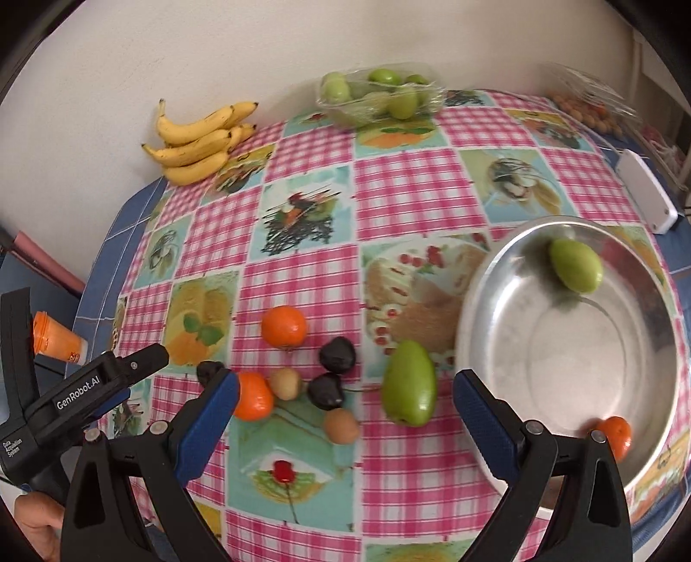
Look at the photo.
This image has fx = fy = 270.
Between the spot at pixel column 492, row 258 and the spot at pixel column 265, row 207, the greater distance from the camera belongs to the spot at pixel column 265, row 207.
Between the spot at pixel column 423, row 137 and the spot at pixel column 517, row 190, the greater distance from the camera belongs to the spot at pixel column 423, row 137.
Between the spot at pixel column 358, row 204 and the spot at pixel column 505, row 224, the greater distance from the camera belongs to the spot at pixel column 358, row 204.
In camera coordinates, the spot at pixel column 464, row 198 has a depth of 23 cm.
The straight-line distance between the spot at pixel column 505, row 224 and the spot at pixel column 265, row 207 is 26 cm.
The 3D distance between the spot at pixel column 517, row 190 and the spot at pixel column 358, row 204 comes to 17 cm.
